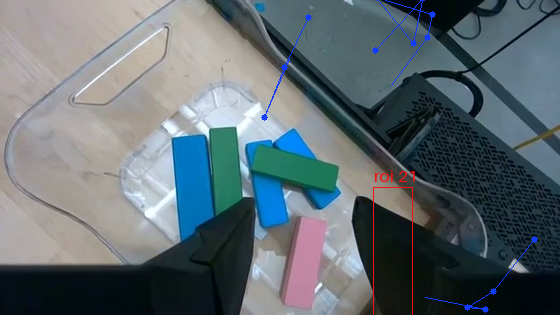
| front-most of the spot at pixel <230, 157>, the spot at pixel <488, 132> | The spot at pixel <230, 157> |
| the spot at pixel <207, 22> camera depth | 28.8cm |
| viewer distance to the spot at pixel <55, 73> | 25.5cm |
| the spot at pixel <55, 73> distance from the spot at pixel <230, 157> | 17.9cm |
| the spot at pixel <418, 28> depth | 132.5cm |
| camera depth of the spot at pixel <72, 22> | 26.6cm |
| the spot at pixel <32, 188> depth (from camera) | 23.5cm |
